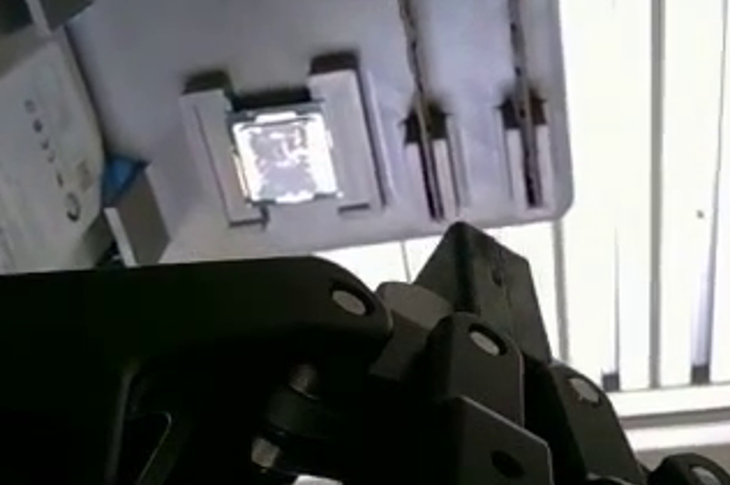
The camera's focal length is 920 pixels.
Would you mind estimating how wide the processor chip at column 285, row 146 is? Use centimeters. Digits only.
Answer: 3.6
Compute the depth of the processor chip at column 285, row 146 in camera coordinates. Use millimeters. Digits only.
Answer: 329
